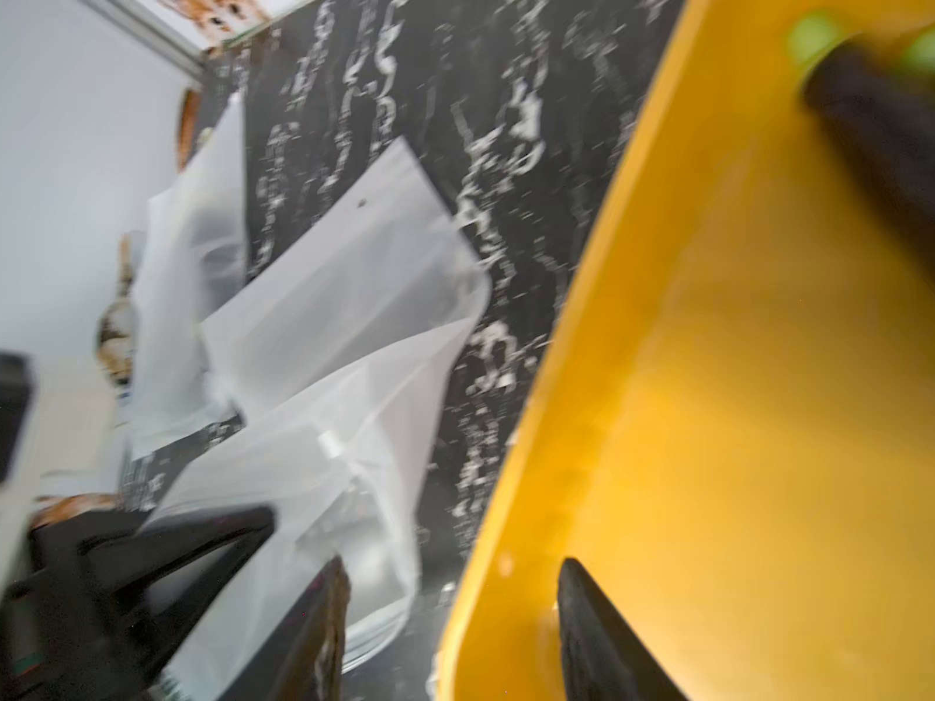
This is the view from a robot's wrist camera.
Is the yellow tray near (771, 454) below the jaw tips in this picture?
no
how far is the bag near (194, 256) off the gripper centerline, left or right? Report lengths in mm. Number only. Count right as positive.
-270
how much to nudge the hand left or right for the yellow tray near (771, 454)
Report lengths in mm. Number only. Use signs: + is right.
132
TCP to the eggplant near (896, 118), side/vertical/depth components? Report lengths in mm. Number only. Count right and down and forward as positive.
[148, -95, 90]
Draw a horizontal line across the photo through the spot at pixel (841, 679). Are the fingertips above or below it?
above
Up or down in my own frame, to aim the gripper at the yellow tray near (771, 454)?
down
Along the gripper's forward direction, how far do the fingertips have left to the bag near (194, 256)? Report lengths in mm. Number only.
339
